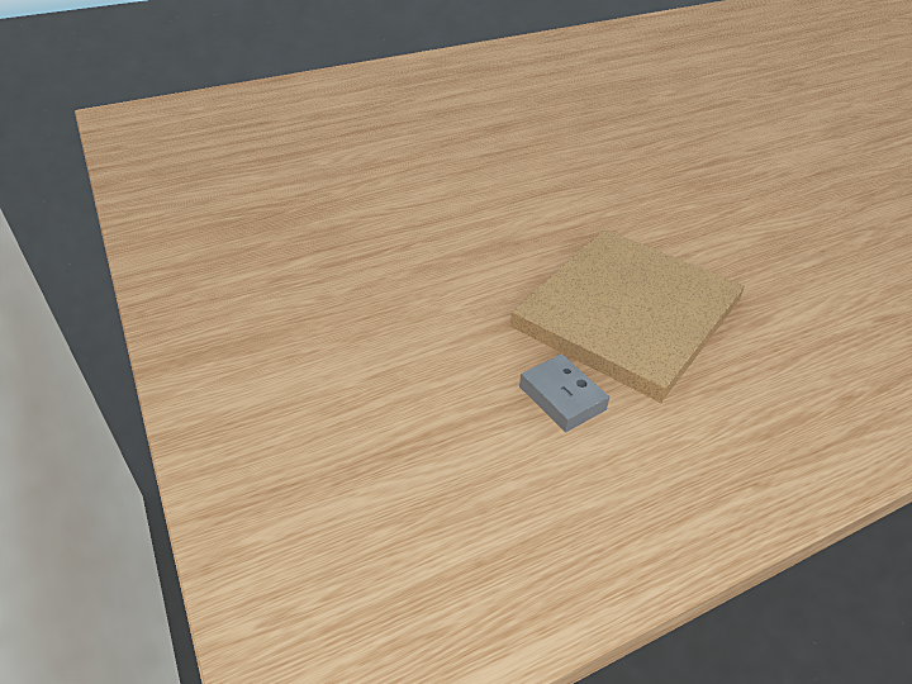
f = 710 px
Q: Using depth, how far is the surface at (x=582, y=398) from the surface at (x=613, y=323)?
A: 10.8 cm
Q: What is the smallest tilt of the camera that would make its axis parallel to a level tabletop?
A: 43°
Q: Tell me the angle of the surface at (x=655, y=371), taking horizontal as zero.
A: 0°
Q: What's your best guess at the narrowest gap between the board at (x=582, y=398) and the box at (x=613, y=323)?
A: 1.7 cm
